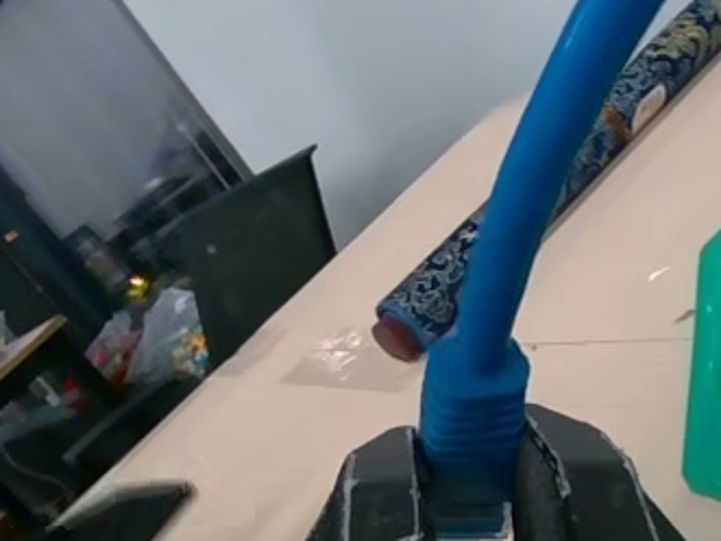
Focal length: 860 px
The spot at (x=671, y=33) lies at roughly 566 mm from the camera.
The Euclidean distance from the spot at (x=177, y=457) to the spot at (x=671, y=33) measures 440 mm.
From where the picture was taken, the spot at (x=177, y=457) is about 606 mm away.
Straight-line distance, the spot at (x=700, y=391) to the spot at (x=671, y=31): 425 mm.
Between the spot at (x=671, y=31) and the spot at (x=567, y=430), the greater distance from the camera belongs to the spot at (x=671, y=31).
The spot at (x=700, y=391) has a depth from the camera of 206 mm.
